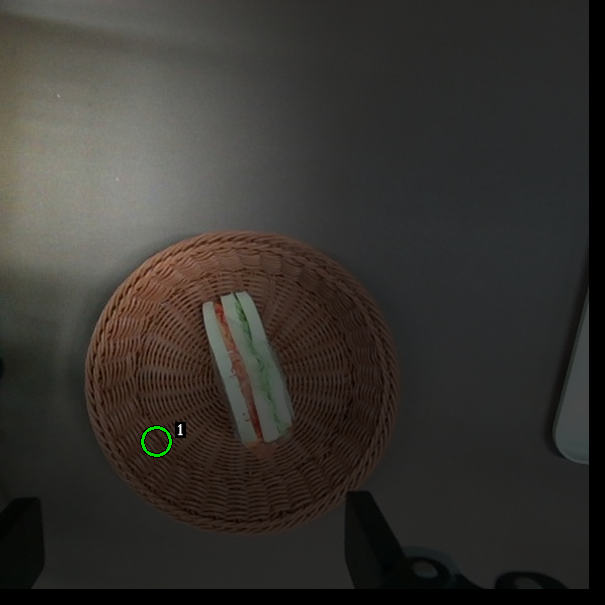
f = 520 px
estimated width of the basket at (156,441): 11.5 inches
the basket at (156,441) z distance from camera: 21.1 inches
